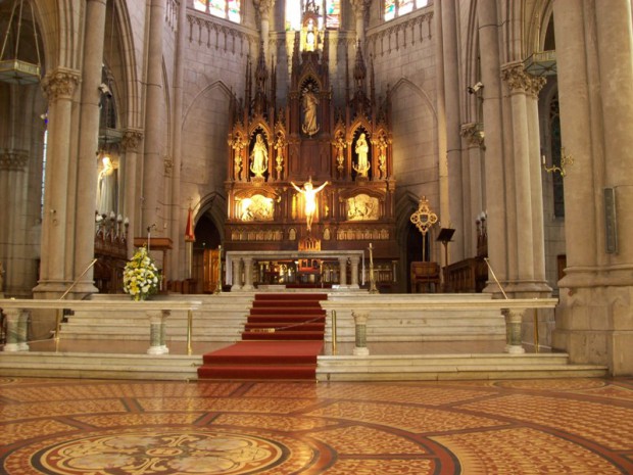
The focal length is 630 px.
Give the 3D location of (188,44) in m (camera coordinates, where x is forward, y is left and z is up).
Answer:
(26.41, 5.38, 8.11)

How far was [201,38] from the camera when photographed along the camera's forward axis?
26.9 meters

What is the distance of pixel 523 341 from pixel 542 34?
838 cm

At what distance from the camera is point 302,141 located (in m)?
26.1

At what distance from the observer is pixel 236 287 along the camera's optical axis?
15.4 meters

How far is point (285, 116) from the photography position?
26.5 metres

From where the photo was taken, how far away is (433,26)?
25.8m

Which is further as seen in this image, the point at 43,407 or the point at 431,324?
the point at 431,324

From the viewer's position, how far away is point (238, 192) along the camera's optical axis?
2548 cm

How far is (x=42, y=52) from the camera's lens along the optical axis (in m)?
20.4

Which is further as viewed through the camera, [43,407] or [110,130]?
[110,130]

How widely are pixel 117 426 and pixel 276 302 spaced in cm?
807

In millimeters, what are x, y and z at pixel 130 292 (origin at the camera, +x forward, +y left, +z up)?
(13406, 3975, -1176)

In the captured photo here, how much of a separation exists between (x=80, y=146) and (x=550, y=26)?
13595mm

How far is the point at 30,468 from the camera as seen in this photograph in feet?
13.0

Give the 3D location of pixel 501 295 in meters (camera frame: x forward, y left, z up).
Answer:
(13.40, -3.95, -1.24)

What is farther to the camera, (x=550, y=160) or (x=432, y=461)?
(x=550, y=160)

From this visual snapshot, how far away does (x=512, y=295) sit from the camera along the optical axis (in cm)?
1327

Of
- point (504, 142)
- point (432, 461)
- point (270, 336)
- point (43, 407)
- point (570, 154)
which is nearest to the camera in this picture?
point (432, 461)

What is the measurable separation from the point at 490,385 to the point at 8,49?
18888 mm

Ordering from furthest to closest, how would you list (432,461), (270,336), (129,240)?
(129,240) → (270,336) → (432,461)

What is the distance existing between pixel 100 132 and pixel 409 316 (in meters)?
12.1

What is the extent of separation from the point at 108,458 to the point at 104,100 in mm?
19621
